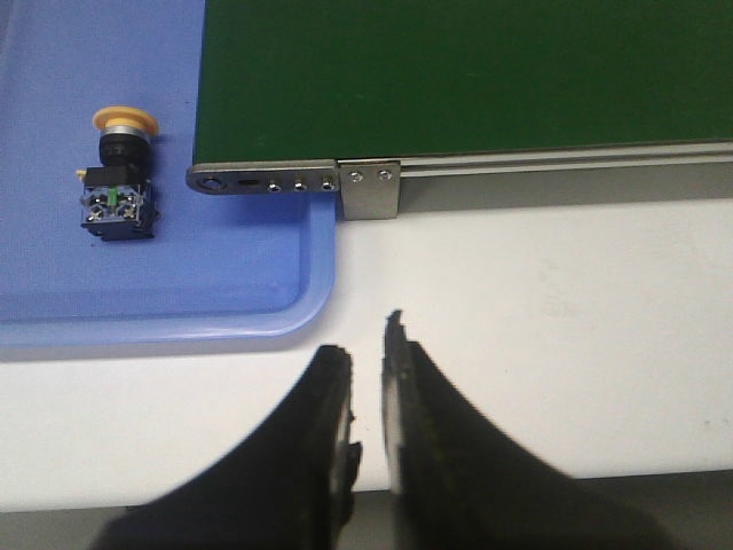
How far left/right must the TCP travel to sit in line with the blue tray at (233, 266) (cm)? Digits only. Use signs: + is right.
-7.9
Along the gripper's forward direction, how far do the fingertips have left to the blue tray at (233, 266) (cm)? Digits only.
22.6
